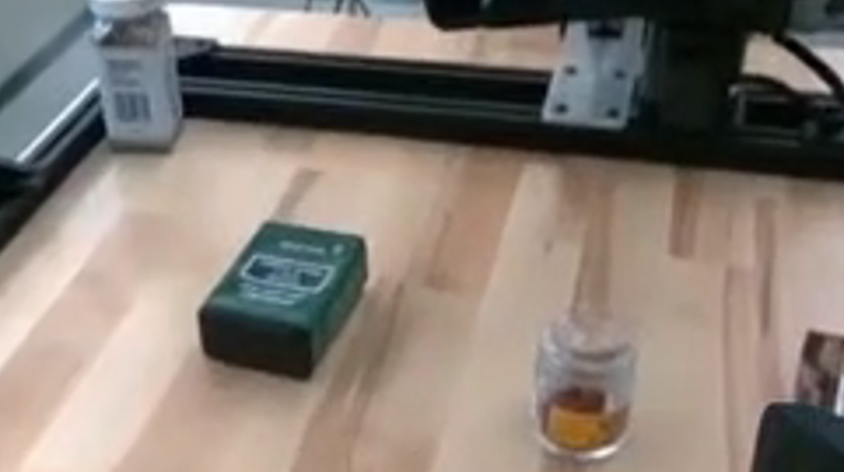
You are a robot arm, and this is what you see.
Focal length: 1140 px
Width across the small jar at pixel x=583, y=368, please. Answer in m. -> A gripper closing on the small jar at pixel x=583, y=368 needs an opening of about 0.039 m.
To grasp the green box at pixel x=288, y=295, what opening width is needed in m? -> The green box at pixel x=288, y=295 is approximately 0.064 m in width.
How long is the small jar at pixel x=583, y=368, as best you can tell in m? -> The longest side of the small jar at pixel x=583, y=368 is approximately 0.062 m.
Please estimate how far the small jar at pixel x=583, y=368 lies from the green box at pixel x=288, y=295. Answer in m. -> Going straight from the small jar at pixel x=583, y=368 to the green box at pixel x=288, y=295 covers 0.148 m.
